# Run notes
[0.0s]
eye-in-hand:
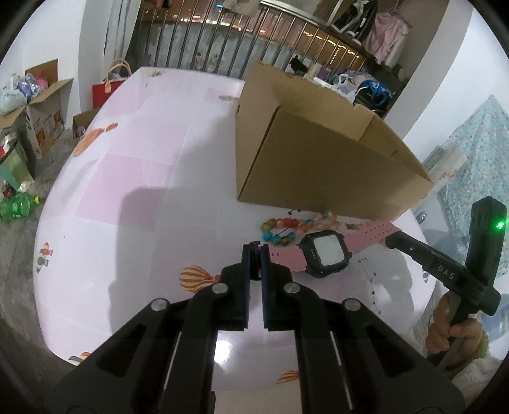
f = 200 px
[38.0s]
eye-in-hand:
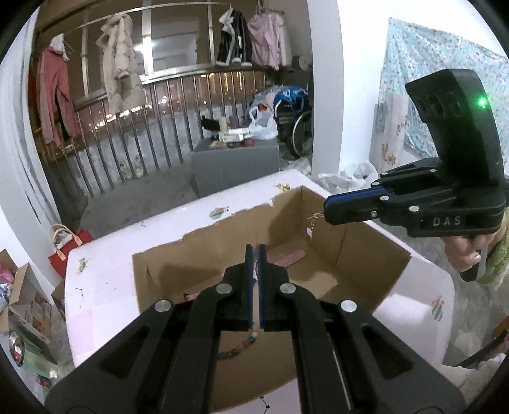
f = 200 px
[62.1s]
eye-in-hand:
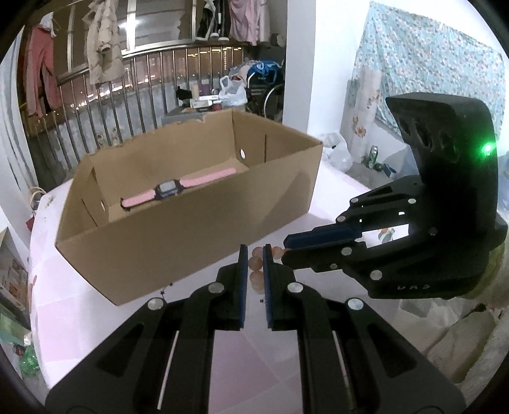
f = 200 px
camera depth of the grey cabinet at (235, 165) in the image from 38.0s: 116.3 cm
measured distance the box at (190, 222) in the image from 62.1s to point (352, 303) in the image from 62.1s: 13.4 cm
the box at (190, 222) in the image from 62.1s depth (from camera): 15.6 cm
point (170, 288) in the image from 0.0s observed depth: 13.7 cm
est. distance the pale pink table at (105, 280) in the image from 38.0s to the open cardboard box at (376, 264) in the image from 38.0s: 50.0 cm
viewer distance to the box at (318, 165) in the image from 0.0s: 17.8 cm
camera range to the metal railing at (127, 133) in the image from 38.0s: 163.6 cm
